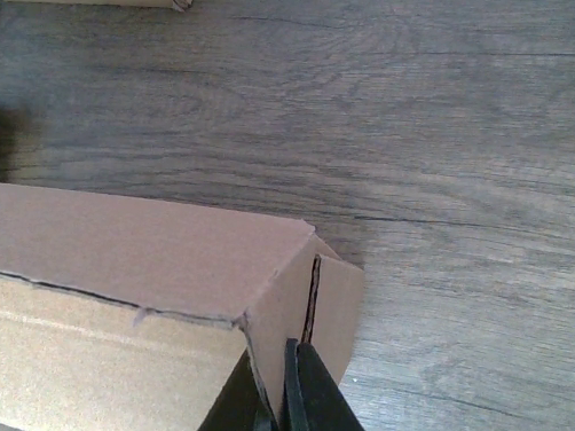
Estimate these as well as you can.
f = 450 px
I want to know how far the spot at pixel (357,134) is from the camera. No need to be exact. Reply in plain English. The distance from the camera to the spot at pixel (357,134) is 30 cm.
Measure the spot at pixel (349,34) to the spot at pixel (16,318), straight line. No need to be exact. Reply in plain English. In the real scene, the spot at pixel (349,34) and the spot at pixel (16,318) are separated by 26 cm, point to point.
Find the difference in distance from the camera, the spot at pixel (69,110) versus the spot at pixel (541,20). No need to be exact. Reply in plain English. In this image, the spot at pixel (69,110) is behind the spot at pixel (541,20) by roughly 7 cm.
Report the point-to-point distance between the spot at pixel (284,140) and the spot at pixel (357,134). No need to be exact. Reply in plain English. distance from the spot at pixel (284,140) to the spot at pixel (357,134) is roughly 5 cm
In terms of distance to the camera, which is greater: the spot at pixel (16,318) or the spot at pixel (284,140)? Reply in plain English. From the camera's viewpoint, the farther of the spot at pixel (16,318) and the spot at pixel (284,140) is the spot at pixel (284,140).
